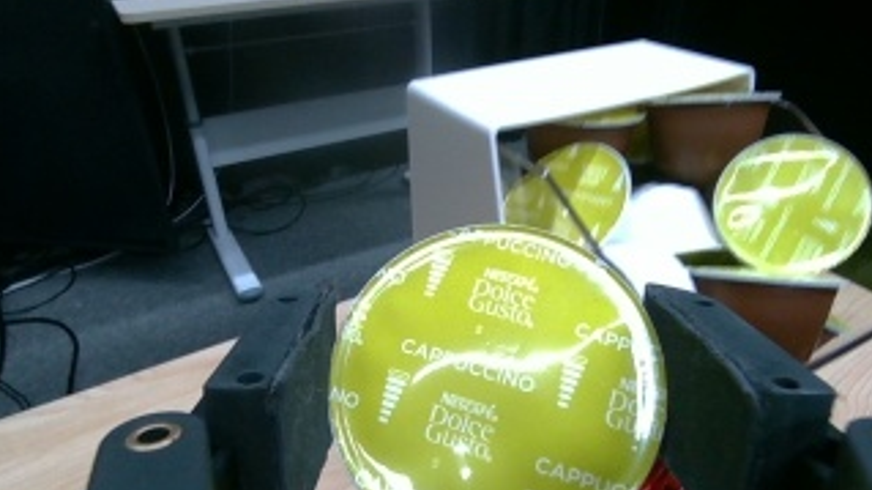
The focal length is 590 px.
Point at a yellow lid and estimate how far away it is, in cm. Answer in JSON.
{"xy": [498, 387], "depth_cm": 8.6}
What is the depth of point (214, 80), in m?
1.661
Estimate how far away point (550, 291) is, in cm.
8.9
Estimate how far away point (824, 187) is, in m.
0.216
